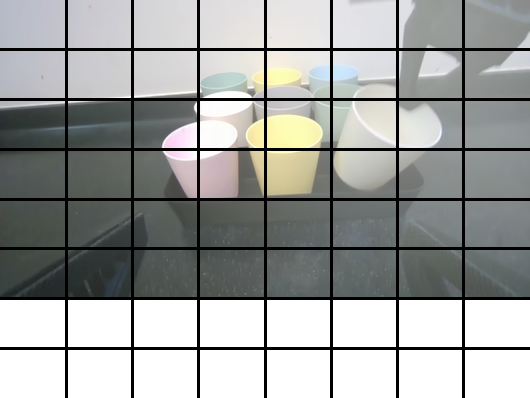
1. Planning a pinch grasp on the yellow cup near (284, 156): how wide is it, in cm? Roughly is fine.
7
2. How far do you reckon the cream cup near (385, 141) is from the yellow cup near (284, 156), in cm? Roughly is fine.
9
